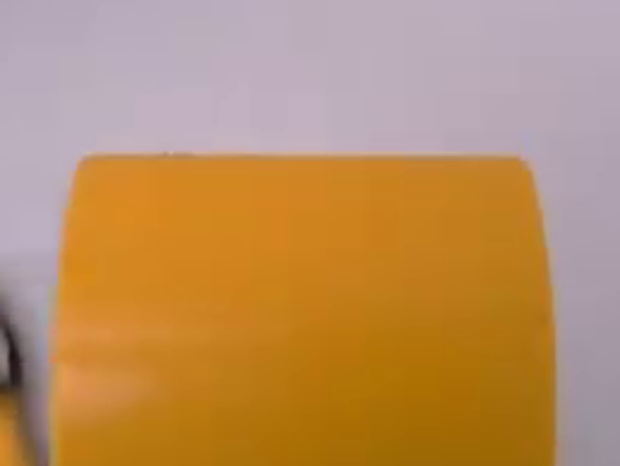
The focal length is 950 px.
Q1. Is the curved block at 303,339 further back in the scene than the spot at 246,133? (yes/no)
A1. no

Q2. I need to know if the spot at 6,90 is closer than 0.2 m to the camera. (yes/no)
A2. no

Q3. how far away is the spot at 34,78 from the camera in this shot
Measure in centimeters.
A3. approx. 24.3 cm

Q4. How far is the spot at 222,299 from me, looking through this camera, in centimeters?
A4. approx. 6.9 cm

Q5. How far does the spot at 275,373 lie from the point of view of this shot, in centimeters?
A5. approx. 6.8 cm

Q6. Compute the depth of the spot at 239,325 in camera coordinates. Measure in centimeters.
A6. approx. 6.8 cm

